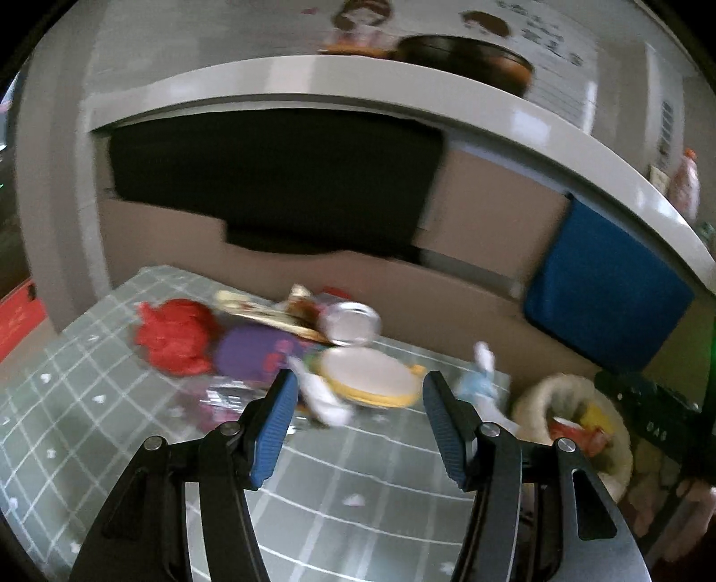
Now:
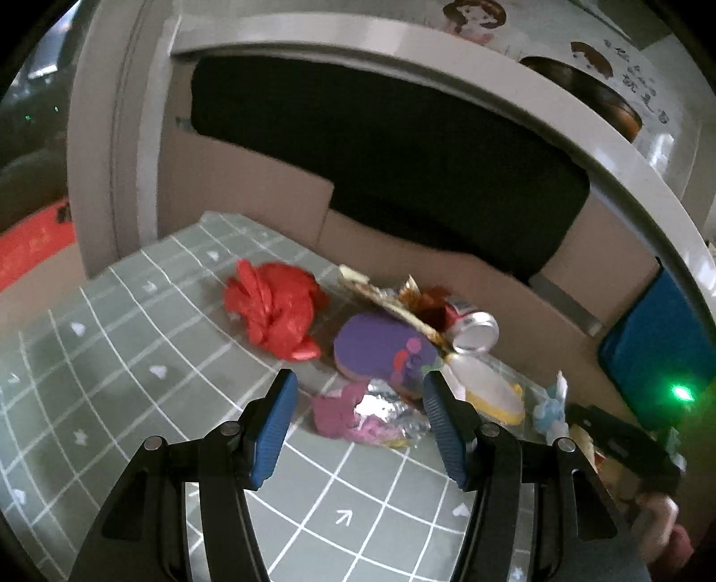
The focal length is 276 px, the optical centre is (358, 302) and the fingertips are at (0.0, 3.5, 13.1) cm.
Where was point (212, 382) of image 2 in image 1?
[134, 401]
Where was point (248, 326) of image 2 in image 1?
[149, 353]
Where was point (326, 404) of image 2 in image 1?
[202, 408]
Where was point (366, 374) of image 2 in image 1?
[244, 377]
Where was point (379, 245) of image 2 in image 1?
[271, 264]
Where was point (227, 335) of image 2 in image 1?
[146, 365]
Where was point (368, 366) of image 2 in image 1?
[244, 371]
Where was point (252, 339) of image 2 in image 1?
[153, 362]
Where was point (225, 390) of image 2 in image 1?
[143, 406]
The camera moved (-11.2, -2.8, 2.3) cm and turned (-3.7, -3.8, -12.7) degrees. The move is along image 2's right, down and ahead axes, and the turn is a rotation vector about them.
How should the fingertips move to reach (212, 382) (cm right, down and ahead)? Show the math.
Same point in image 1: (134, 401)
Lens distortion: too large to triangulate
Depth by eye ≈ 19.6 cm
Right of the camera ≈ -11.9 cm
Down from the camera ≈ 6.5 cm
Offset = (right, down, depth) - fingertips = (-11.9, 6.5, 19.6) - (0.0, 3.5, 13.1) = (-11.9, 3.0, 6.5) cm
If I closed now, would that point be between the fingertips? no
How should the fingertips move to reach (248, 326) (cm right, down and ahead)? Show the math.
Same point in image 1: (149, 353)
Lens distortion: too large to triangulate
Depth by eye ≈ 21.0 cm
Right of the camera ≈ -8.9 cm
Down from the camera ≈ 1.9 cm
Offset = (right, down, depth) - fingertips = (-8.9, 1.9, 21.0) - (0.0, 3.5, 13.1) = (-8.9, -1.6, 7.9) cm
If I closed now, would that point be between the fingertips? no
